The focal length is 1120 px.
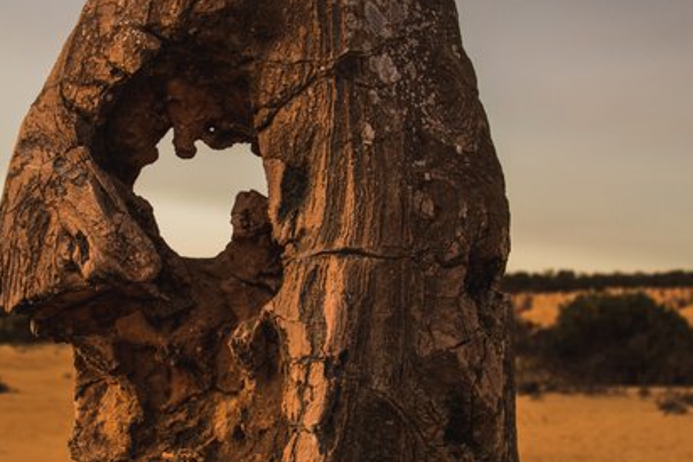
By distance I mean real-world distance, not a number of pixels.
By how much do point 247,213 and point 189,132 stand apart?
35 cm

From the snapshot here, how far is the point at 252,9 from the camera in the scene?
325cm

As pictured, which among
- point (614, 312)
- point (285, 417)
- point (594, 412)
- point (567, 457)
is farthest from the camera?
point (614, 312)

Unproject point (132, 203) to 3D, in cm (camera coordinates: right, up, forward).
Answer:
(-64, 8, 332)

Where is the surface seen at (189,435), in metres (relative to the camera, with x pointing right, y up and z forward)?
(-0.50, -0.66, 3.56)

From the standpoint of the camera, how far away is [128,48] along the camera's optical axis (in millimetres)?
3271

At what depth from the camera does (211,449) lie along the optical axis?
336 centimetres

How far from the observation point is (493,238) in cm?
338

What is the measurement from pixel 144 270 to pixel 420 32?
1.08m

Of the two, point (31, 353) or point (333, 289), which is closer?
point (333, 289)

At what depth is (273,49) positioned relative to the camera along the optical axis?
128 inches

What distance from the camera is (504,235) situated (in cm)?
343

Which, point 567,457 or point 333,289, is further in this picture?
point 567,457

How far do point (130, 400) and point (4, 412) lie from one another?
56.3 feet

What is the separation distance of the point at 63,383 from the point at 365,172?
77.6 ft

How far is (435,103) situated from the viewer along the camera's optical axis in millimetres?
3318

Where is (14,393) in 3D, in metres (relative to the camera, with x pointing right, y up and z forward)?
(-6.79, -3.33, 22.48)

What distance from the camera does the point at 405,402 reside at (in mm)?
3057

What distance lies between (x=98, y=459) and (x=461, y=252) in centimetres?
139

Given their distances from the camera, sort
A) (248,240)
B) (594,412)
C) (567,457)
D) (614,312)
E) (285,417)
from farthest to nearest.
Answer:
(614,312) → (594,412) → (567,457) → (248,240) → (285,417)

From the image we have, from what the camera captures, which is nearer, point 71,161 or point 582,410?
point 71,161

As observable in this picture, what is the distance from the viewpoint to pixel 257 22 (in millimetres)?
3261

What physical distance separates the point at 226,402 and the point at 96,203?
81cm
